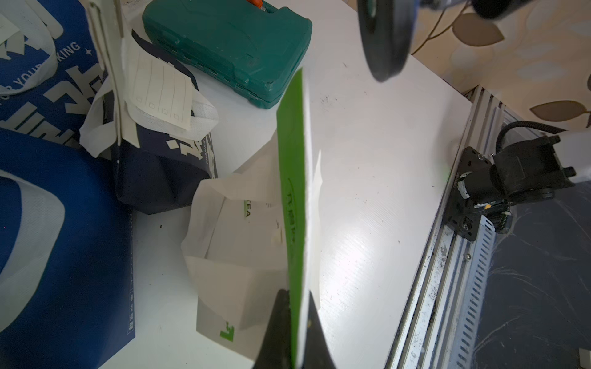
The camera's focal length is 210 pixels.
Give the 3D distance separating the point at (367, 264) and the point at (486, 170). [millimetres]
279 mm
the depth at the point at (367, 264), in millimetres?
344 mm
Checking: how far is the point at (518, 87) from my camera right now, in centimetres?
51.9 cm
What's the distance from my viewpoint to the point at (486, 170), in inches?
15.0 in
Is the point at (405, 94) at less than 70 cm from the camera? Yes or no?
yes
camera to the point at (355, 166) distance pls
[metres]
0.393 m
